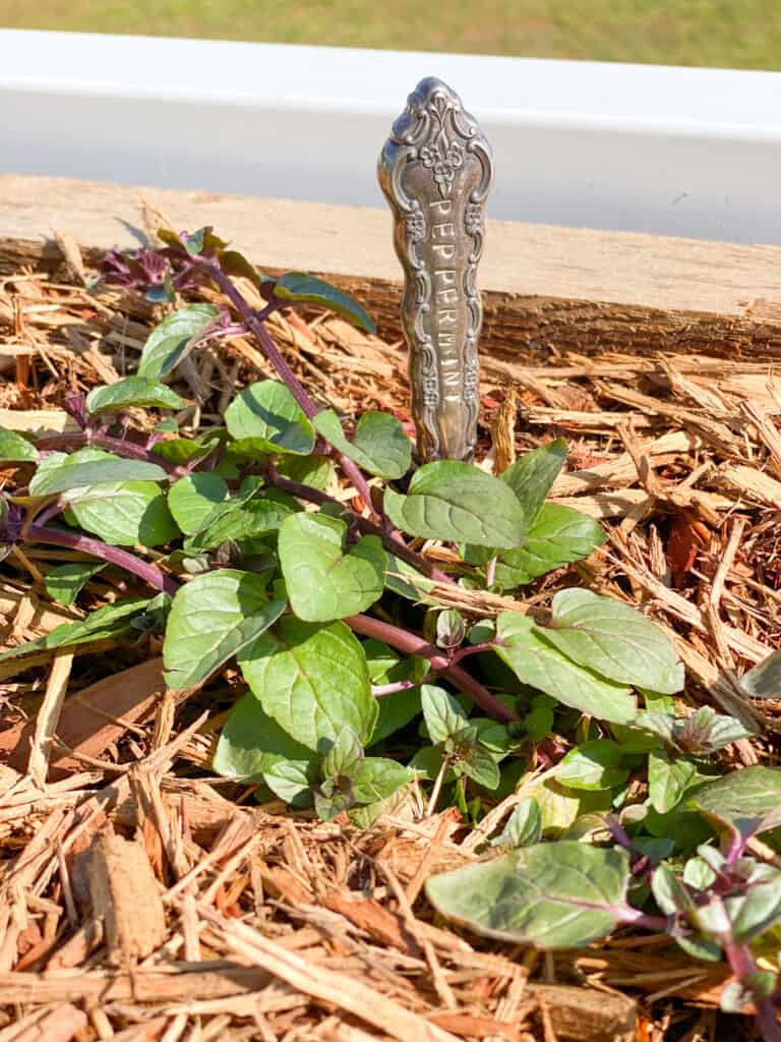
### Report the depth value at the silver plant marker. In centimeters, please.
34.9 centimeters

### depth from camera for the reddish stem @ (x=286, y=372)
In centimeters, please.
37.3 centimeters

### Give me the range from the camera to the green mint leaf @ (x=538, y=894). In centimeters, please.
29.4 centimeters

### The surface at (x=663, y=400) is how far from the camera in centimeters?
40.8 centimeters

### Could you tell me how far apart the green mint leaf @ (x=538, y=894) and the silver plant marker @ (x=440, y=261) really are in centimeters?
13.5 centimeters

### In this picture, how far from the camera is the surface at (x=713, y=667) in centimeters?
35.2 centimeters

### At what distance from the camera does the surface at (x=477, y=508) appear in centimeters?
33.1 centimeters

